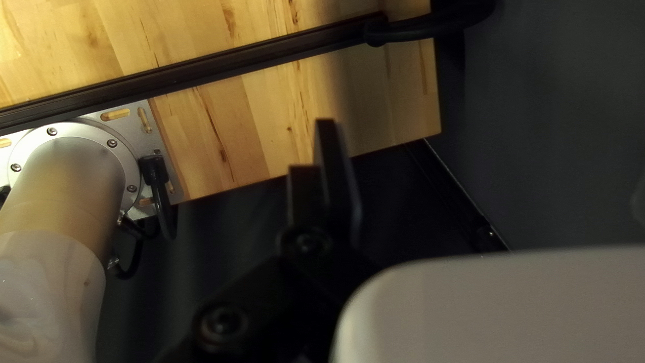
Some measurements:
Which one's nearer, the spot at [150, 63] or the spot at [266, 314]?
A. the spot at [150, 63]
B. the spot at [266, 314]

B. the spot at [266, 314]

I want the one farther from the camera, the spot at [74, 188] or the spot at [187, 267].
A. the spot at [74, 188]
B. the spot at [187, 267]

B. the spot at [187, 267]

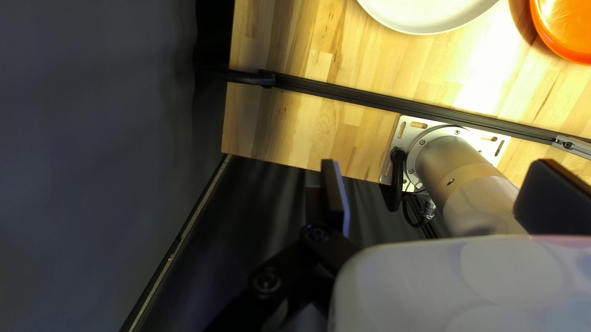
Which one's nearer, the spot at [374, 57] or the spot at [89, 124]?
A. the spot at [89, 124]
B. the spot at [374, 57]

A. the spot at [89, 124]

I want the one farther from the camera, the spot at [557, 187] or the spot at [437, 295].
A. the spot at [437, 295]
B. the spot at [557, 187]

B. the spot at [557, 187]

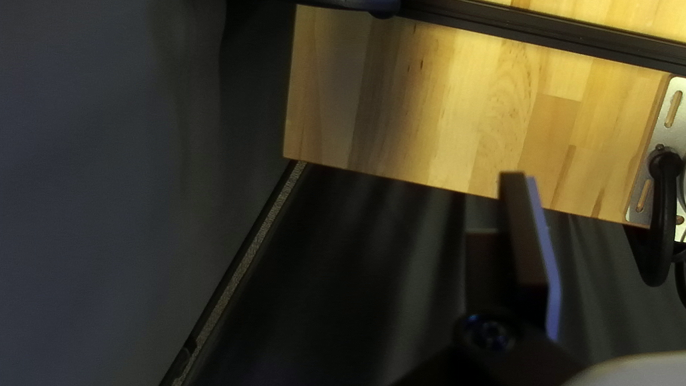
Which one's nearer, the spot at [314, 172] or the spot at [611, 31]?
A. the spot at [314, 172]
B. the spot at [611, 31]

B. the spot at [611, 31]

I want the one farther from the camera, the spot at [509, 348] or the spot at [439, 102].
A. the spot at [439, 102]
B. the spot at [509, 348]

A. the spot at [439, 102]

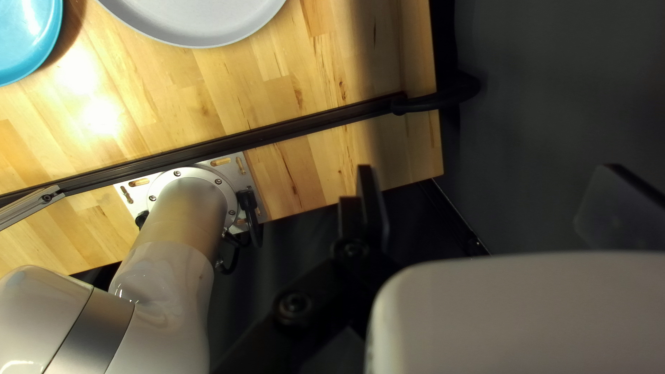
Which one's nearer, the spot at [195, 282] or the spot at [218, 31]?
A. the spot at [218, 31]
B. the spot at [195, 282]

B. the spot at [195, 282]

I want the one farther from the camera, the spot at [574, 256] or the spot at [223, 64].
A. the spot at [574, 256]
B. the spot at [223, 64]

B. the spot at [223, 64]

